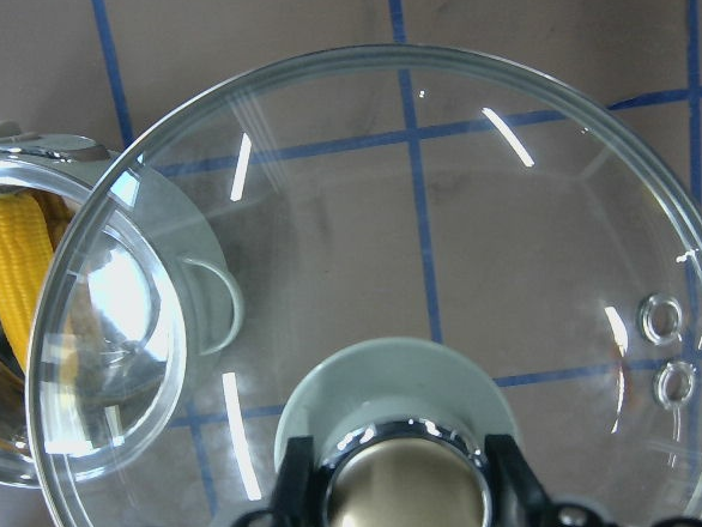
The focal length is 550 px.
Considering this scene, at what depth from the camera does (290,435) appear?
0.513 ft

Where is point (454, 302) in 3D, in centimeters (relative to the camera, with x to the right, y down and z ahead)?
(9.4, 3.5, 50.0)

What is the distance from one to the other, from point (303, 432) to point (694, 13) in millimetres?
477

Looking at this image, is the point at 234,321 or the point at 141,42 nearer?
the point at 234,321

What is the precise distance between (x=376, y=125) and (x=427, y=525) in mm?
371

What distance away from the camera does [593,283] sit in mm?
436

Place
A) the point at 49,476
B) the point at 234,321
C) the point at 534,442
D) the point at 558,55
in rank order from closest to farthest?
the point at 49,476
the point at 234,321
the point at 558,55
the point at 534,442

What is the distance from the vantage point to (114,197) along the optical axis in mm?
184

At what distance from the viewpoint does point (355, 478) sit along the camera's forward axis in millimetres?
134

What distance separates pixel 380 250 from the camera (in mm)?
489

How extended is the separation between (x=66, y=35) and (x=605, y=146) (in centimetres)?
45.5

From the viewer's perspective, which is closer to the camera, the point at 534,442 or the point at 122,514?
the point at 122,514

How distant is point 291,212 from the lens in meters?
0.449

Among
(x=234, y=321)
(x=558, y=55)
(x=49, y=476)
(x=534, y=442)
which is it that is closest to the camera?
(x=49, y=476)

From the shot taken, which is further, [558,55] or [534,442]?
[534,442]

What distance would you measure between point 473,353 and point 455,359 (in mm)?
364

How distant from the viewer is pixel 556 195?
44.1cm

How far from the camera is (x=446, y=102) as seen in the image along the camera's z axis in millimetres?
455

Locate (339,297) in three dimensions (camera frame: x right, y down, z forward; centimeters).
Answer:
(-1.0, 3.1, 49.9)

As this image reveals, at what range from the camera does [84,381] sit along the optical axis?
0.203 meters

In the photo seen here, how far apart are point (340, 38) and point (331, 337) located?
252 mm

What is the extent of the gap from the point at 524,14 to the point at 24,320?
461 millimetres

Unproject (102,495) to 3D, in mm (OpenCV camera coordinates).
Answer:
(-92, 86, 207)
